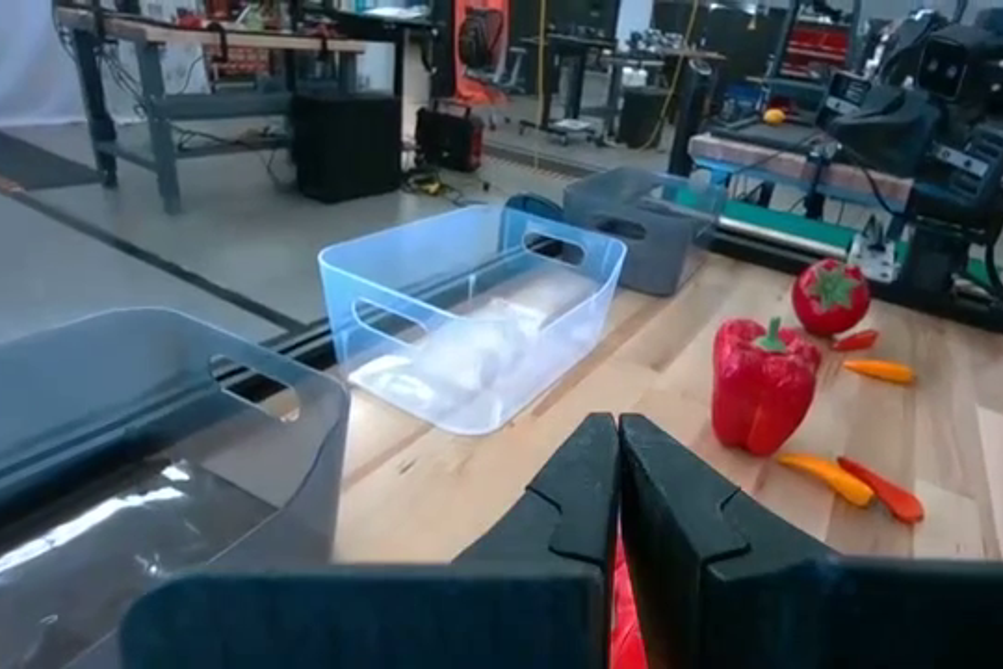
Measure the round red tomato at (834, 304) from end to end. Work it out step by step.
Physical size: about 6.6 cm
Opposite edges: (814, 263), (847, 330)
Apparent size = sqrt((847 - 814)^2 + (330 - 263)^2) = 75 px
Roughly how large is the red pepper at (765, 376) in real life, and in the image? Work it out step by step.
Physical size: about 7.6 cm
Opposite edges: (763, 456), (767, 331)
Apparent size = sqrt((767 - 763)^2 + (456 - 331)^2) = 125 px
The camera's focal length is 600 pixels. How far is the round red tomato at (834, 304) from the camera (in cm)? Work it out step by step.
Depth = focal length * physical size / apparent size = 600 * 6.6 / 75 = 52.8 cm
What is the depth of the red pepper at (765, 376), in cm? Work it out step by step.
Depth = focal length * physical size / apparent size = 600 * 7.6 / 125 = 36.5 cm
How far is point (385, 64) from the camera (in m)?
4.167
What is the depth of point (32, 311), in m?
2.092
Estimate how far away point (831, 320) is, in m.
0.533
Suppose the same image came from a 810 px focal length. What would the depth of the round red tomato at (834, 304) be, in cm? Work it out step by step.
Depth = focal length * physical size / apparent size = 810 * 6.6 / 75 = 71.3 cm
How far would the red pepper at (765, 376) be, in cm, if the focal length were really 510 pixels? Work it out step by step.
Depth = focal length * physical size / apparent size = 510 * 7.6 / 125 = 31.0 cm
